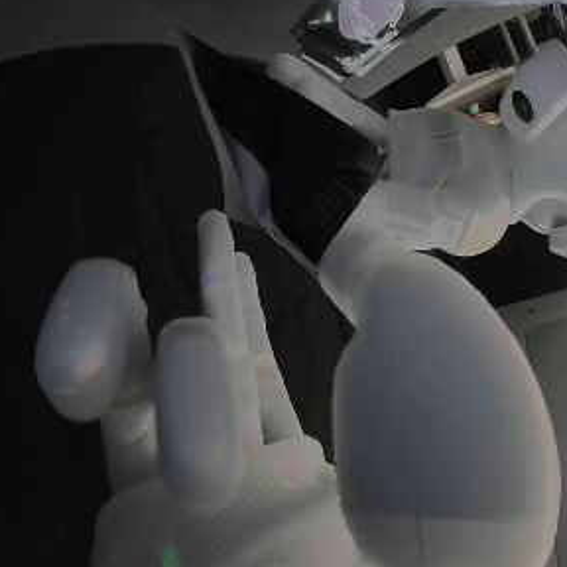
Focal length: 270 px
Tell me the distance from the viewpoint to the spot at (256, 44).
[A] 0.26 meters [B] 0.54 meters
A
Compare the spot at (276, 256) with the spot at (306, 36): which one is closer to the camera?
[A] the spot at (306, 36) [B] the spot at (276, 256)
A
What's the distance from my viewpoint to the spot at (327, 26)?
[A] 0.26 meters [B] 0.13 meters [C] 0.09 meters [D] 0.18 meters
A
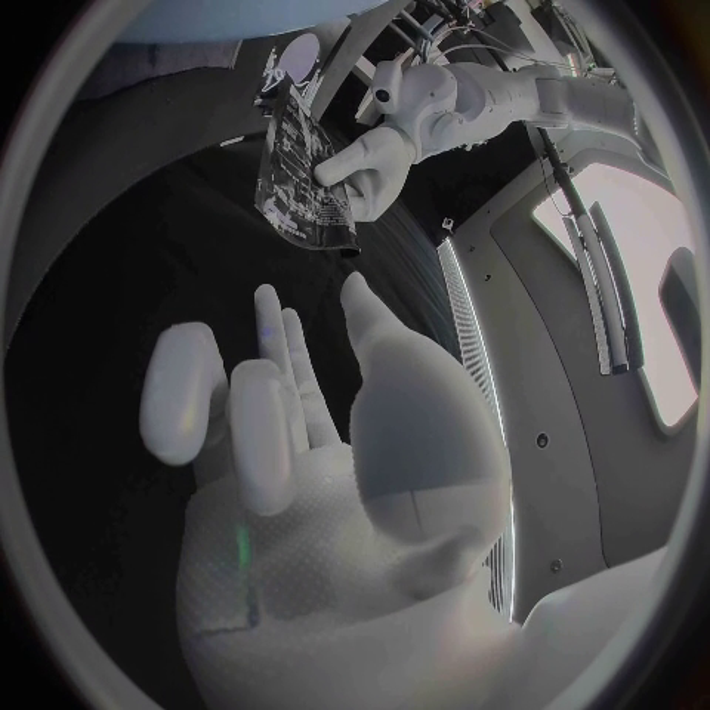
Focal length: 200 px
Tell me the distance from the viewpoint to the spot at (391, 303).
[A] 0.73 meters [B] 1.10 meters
B
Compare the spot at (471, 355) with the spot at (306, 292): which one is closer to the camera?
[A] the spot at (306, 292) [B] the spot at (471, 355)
A
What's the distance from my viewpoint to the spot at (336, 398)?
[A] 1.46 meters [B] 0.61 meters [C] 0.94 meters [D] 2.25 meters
B
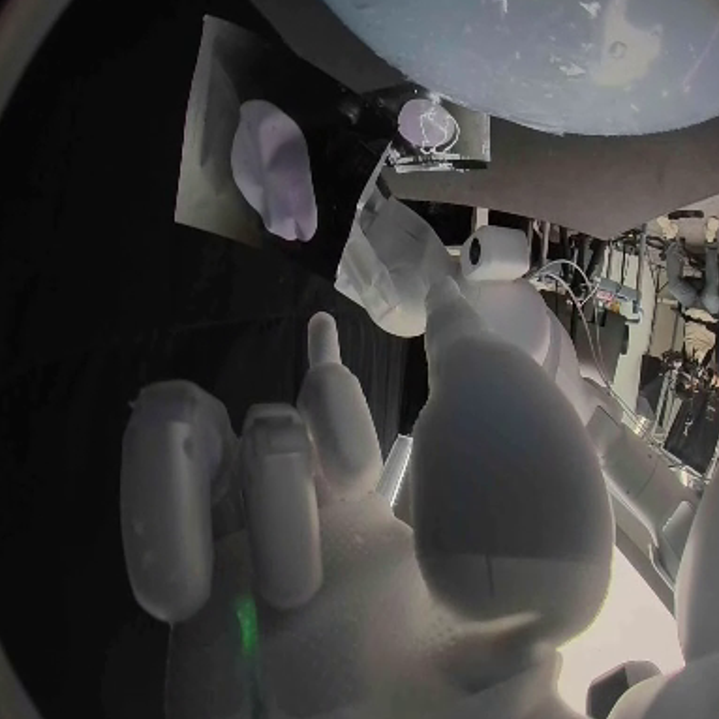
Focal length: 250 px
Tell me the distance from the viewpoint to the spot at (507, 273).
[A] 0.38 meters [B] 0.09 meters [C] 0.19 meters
C
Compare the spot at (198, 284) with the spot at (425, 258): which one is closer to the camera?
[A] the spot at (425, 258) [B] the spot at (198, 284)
A
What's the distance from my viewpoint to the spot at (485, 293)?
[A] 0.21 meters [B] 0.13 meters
A
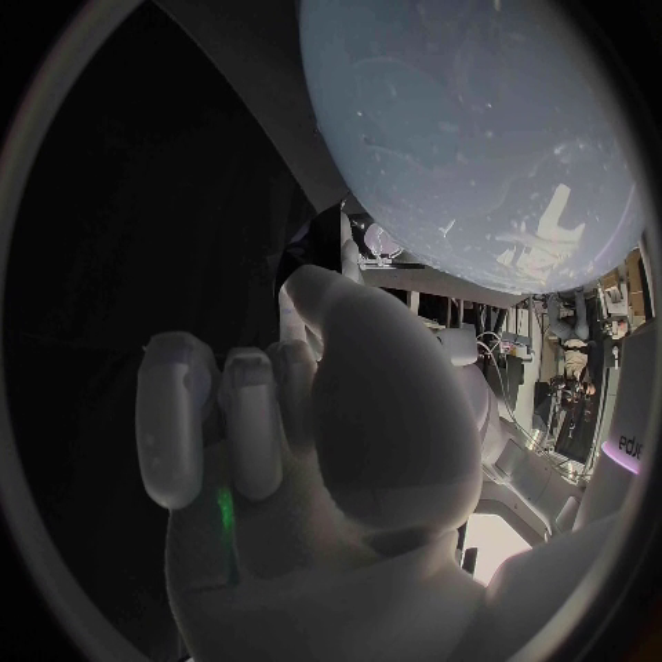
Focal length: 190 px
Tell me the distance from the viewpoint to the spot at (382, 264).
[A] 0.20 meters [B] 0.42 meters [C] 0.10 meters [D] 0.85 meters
B
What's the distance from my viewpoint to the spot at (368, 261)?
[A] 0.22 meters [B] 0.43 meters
B
